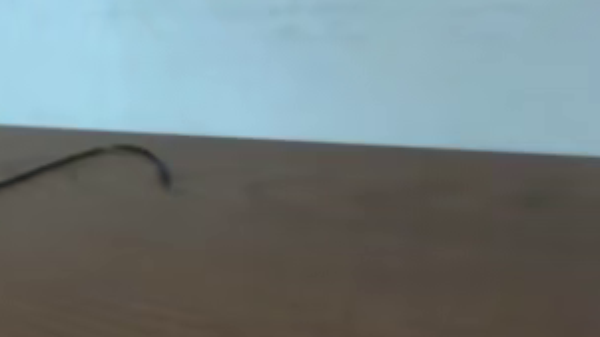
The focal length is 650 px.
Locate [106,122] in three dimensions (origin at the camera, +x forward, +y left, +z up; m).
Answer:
(0.755, 0.230, 0.055)

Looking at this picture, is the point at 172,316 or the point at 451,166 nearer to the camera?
the point at 172,316

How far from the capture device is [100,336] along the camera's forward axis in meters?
0.434

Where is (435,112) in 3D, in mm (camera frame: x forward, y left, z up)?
(635, -130, 55)

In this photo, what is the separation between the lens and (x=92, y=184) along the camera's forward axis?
2.059 feet

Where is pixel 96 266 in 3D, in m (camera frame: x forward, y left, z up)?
(0.506, 0.161, -0.077)

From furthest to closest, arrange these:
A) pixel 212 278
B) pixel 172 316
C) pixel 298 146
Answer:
pixel 298 146
pixel 212 278
pixel 172 316

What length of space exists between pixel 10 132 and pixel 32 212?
22.3cm

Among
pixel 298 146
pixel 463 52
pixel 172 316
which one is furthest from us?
pixel 298 146

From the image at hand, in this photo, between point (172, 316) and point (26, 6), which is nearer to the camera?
point (172, 316)

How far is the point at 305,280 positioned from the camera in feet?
1.557

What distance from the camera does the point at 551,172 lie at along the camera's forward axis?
588mm

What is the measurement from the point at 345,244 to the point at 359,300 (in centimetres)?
7.0

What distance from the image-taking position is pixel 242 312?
1.467 feet

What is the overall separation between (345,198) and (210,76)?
0.712 feet

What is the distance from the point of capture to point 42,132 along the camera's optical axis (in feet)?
2.488

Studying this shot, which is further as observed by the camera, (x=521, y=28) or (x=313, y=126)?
(x=313, y=126)

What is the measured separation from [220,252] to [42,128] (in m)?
0.372

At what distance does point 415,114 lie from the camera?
64.1cm

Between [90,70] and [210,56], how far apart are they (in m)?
0.156

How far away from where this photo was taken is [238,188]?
604 millimetres

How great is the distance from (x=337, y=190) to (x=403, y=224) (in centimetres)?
8.0

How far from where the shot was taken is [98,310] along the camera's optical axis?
0.458 metres
